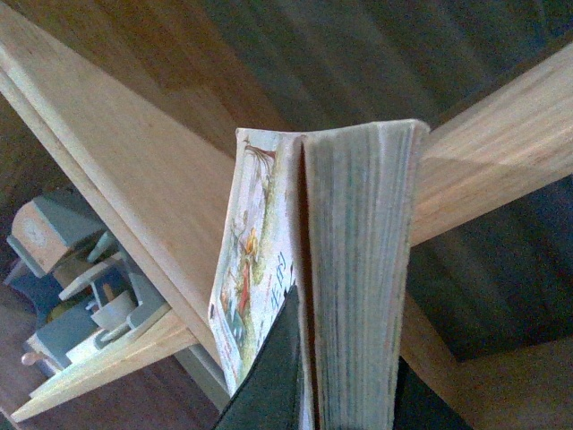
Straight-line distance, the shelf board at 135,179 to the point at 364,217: 25.1 cm.
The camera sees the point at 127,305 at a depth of 47.7 cm.
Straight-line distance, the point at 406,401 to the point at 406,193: 3.6 cm.
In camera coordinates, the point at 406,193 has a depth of 6.1 cm.
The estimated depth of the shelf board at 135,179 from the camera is 27.5 cm.
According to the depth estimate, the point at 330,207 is 6.3 cm from the camera.
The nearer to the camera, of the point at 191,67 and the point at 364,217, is the point at 364,217.
